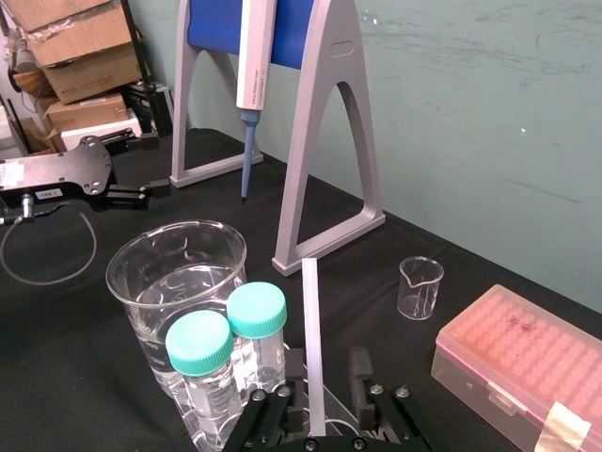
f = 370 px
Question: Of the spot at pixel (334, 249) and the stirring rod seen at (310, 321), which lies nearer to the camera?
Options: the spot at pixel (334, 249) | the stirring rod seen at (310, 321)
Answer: the stirring rod seen at (310, 321)

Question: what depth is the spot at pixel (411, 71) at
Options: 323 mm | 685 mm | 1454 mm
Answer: 685 mm

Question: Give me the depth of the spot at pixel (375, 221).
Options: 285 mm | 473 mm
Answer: 473 mm

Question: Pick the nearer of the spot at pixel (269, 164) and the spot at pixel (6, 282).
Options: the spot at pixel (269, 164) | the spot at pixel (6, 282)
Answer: the spot at pixel (6, 282)

